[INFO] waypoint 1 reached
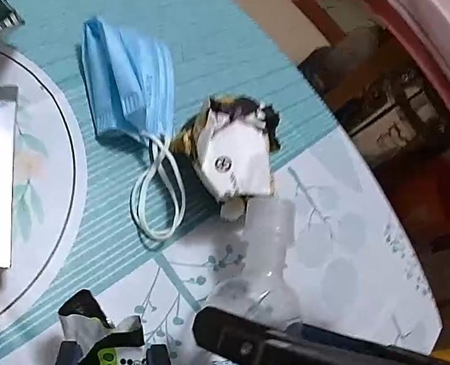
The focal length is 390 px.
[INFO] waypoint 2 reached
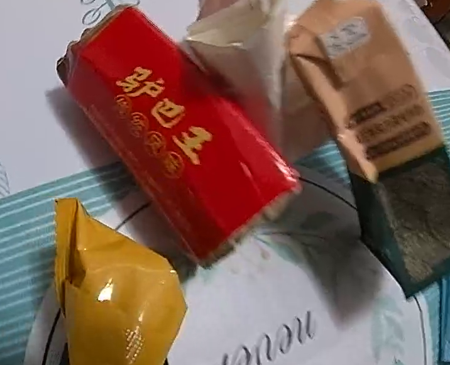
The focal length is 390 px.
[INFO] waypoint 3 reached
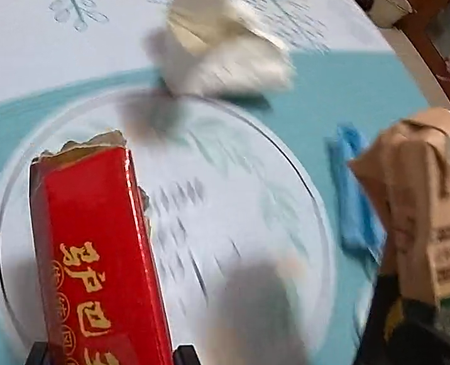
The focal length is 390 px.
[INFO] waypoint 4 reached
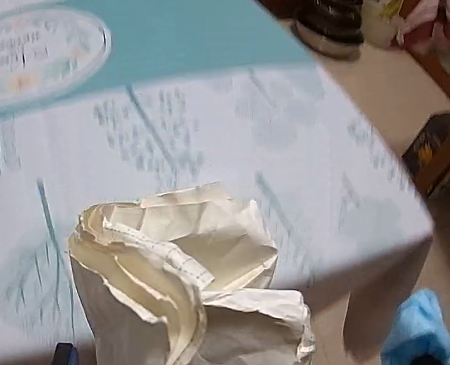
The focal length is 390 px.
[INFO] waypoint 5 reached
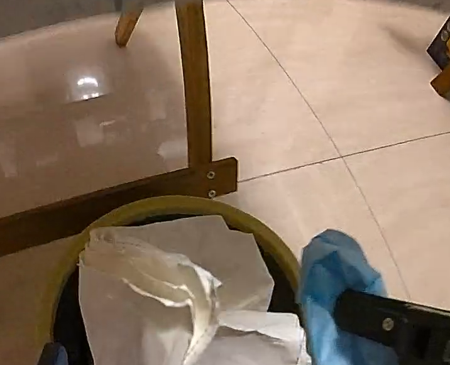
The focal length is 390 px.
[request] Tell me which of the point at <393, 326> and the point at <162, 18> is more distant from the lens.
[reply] The point at <162, 18>.
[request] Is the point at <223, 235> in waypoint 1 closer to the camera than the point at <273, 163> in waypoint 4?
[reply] Yes.
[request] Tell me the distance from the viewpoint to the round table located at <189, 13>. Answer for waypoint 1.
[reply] 324 mm.
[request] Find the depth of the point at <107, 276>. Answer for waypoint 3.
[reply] 94 mm.
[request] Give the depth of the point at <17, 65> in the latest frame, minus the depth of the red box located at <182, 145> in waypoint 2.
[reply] 669 mm.
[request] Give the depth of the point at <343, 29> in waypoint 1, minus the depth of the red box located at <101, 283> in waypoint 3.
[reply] 1927 mm.
